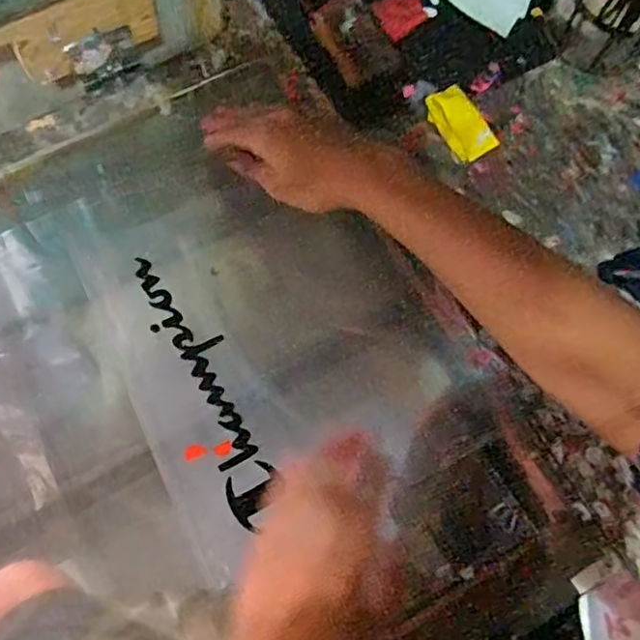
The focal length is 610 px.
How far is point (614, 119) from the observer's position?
2.146 ft

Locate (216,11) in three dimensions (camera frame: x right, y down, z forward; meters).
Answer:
(-0.124, -0.359, 0.741)

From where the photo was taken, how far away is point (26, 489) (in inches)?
18.42

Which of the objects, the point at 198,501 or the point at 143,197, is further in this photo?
the point at 143,197

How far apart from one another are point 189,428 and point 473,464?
0.783 ft

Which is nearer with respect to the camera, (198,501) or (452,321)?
(198,501)

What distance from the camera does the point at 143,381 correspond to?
19.62 inches

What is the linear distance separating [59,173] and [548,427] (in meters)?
0.49

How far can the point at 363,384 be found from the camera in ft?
1.77

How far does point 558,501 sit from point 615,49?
1.378 ft

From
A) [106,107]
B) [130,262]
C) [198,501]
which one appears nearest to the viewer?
[198,501]

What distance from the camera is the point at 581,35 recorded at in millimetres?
633

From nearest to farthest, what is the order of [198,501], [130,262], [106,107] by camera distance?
[198,501] < [130,262] < [106,107]

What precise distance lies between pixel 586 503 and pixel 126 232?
1.497ft

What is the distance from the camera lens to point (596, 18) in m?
0.61

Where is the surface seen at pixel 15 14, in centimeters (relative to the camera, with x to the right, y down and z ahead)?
(-25.2, -25.0, 50.5)

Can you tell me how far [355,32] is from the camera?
609 mm

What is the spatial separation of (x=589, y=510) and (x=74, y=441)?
0.43 meters

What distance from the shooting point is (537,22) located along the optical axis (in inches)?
26.61

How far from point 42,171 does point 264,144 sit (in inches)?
8.96

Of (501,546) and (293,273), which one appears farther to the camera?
(293,273)

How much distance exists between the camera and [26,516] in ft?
1.51

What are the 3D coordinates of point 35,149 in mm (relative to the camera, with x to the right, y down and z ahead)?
(-269, -160, 569)
